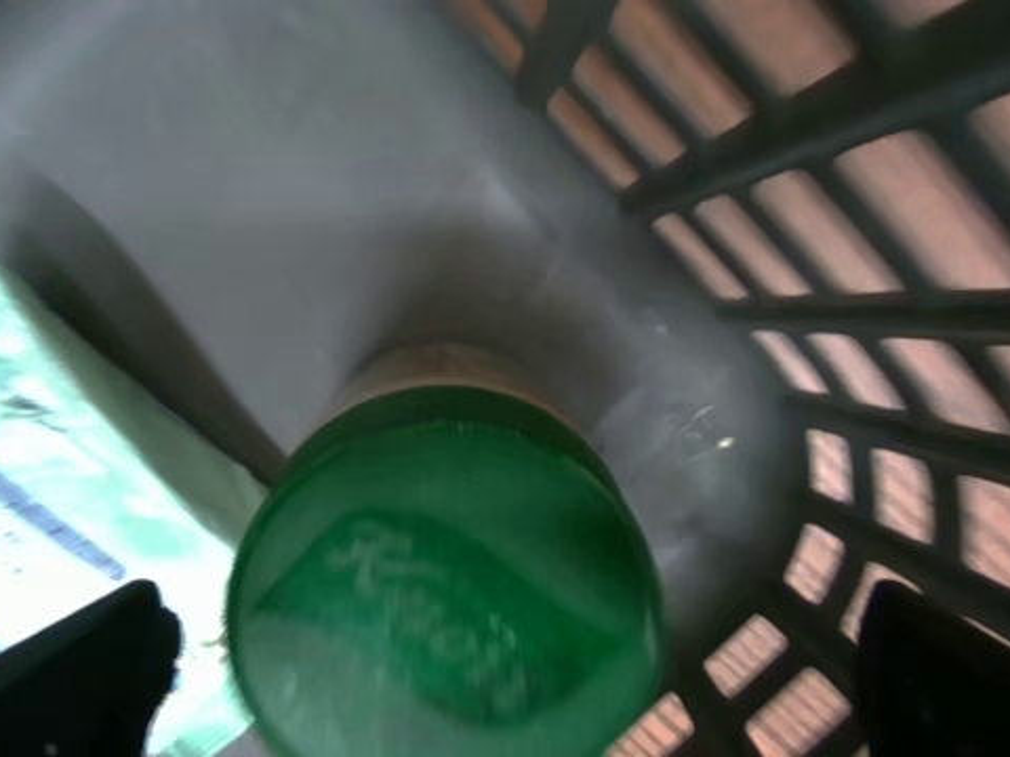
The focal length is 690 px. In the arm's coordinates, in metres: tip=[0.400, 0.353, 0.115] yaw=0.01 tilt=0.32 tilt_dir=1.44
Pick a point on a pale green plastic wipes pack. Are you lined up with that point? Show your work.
Pale green plastic wipes pack: at (28, 490)
Where the gripper would land: (475, 606)
Offset right in the image ≈ -0.099 m
Offset up in the image ≈ -0.001 m
Image right, in the arm's axes = (cos(yaw), sin(yaw)) = (cos(0.01), sin(0.01)) = (1.000, 0.010)
Image up, in the arm's axes = (-sin(yaw), cos(yaw)) = (-0.010, 1.000)
Move = offset right · image right + offset up · image up = -0.099 · (1.000, 0.010) + (-0.001) · (-0.010, 1.000) = (-0.099, -0.002) m
Goal = tip + move = (0.400, 0.353) + (-0.099, -0.002) = (0.301, 0.351) m
Length of the move = √((-0.099)² + (-0.002)²) = 0.099 m
Lined up (within 0.02 m)? 0.099 ≥ 0.02, so no
